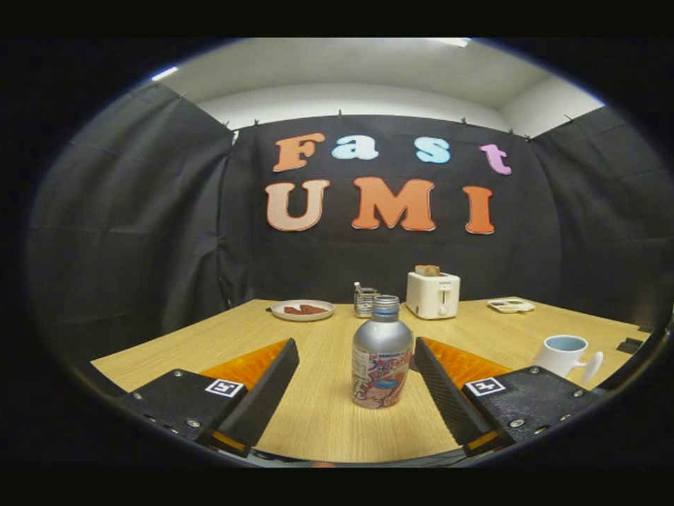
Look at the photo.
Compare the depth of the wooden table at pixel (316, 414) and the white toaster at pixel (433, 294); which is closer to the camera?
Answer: The wooden table.
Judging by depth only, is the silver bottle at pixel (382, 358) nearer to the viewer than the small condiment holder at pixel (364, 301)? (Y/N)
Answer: Y.
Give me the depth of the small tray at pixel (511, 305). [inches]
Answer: Approximately 22.5 in.
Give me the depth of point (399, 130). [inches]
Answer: Approximately 31.8 in.
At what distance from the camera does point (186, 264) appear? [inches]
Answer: Approximately 29.9 in.
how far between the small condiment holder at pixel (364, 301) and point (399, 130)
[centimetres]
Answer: Approximately 78.7 cm.
